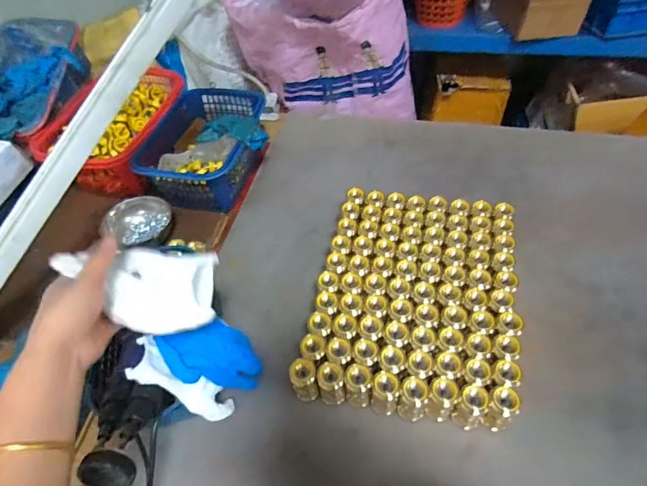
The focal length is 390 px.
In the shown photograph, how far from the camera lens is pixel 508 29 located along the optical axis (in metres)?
1.105

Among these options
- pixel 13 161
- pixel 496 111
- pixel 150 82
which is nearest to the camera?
pixel 13 161

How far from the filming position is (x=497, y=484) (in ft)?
1.404

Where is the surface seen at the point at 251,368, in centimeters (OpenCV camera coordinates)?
(-8.8, 15.2, 47.9)

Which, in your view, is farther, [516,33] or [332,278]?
[516,33]

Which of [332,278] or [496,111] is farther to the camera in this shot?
[496,111]

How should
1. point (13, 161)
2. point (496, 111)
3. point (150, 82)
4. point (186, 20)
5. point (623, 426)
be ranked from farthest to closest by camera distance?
point (496, 111)
point (186, 20)
point (150, 82)
point (13, 161)
point (623, 426)

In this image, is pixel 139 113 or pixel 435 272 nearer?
pixel 435 272

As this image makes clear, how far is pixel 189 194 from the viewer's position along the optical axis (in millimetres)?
655

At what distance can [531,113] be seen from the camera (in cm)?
141.2

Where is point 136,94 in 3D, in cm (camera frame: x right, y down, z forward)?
(-38.2, -30.2, 80.4)

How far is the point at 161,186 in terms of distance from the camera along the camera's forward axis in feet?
2.187

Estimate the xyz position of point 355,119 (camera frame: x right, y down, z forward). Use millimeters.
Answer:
(68, -260, 831)

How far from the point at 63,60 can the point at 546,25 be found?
1.185m

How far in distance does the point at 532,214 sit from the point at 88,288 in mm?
682

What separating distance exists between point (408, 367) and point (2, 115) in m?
0.816

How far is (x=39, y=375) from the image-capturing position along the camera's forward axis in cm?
28.9

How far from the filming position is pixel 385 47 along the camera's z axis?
2.493 ft

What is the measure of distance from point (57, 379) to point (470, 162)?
710 millimetres

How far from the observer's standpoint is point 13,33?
30.05 inches

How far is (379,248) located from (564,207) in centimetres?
36.9

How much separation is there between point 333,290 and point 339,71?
0.507 meters

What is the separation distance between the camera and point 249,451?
1.589ft
